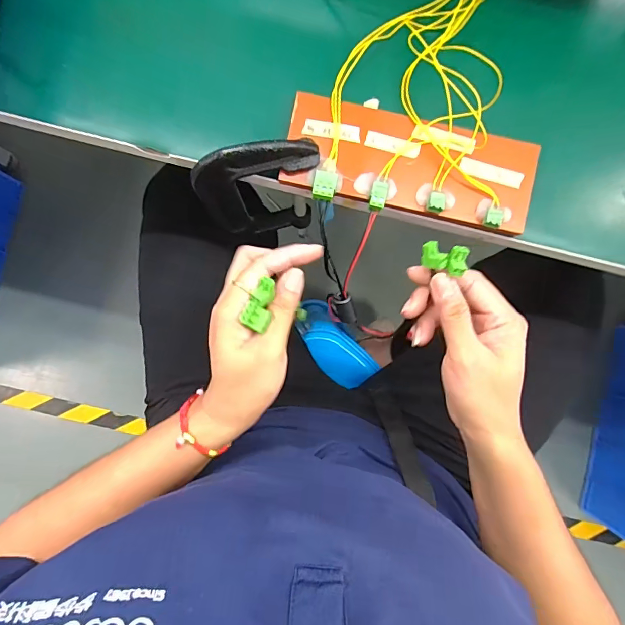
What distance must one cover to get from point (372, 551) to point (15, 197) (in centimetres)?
119.0

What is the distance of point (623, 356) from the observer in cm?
100.7

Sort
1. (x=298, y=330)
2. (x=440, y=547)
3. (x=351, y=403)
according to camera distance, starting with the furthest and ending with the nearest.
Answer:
(x=298, y=330)
(x=351, y=403)
(x=440, y=547)

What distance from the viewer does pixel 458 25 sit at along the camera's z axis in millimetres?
305

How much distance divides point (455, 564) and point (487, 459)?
9.4 cm

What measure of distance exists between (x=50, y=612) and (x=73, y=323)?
1.116m

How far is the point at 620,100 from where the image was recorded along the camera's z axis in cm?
39.8

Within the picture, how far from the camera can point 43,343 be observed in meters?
1.110

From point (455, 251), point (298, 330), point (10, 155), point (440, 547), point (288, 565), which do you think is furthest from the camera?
point (10, 155)

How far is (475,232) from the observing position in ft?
1.095

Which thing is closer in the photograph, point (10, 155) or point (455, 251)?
point (455, 251)

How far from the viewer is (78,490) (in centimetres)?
31.5

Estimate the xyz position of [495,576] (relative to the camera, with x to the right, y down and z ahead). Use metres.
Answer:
(0.111, 0.160, 0.243)

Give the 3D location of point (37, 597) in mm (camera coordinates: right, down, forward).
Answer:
(-132, 137, 192)

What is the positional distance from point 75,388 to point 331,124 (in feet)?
3.504

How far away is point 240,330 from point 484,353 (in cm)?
17.4

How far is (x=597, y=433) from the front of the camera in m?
1.034

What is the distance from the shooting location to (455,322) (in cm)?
28.7

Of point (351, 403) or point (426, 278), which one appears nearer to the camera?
point (426, 278)

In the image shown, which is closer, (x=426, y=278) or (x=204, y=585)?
(x=204, y=585)

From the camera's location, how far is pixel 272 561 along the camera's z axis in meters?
0.206

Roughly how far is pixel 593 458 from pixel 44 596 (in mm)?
1223

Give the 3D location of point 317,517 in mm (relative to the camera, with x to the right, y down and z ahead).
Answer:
(3, 119, 231)
